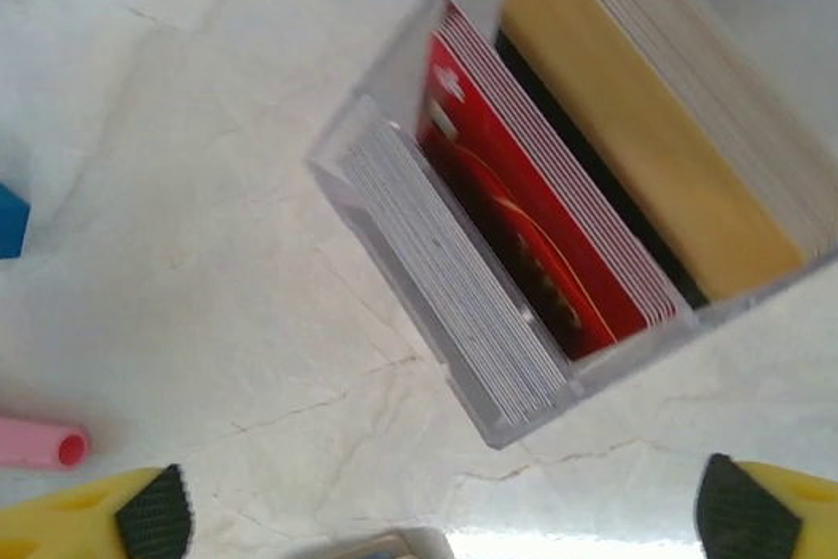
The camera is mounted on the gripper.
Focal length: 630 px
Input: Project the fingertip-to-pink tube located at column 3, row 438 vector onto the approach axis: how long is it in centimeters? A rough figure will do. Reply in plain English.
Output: Depth-wise, along the approach, the pink tube located at column 3, row 438 lies in front of the fingers by 18 cm.
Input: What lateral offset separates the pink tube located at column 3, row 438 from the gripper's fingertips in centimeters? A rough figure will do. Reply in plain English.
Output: The side-to-side move that centers the gripper on the pink tube located at column 3, row 438 is 23 cm left.
